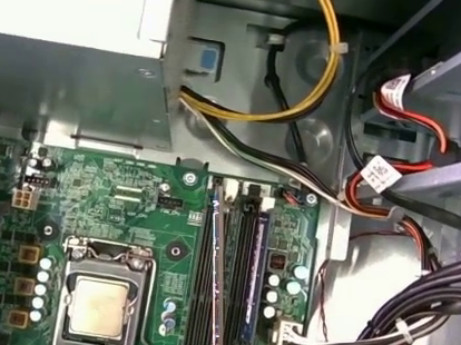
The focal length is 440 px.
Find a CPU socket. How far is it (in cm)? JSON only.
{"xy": [106, 294], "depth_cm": 24.9}
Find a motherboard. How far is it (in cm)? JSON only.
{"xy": [49, 294], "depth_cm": 25.2}
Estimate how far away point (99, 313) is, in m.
0.25
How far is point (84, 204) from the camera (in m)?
0.26
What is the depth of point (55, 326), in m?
0.25
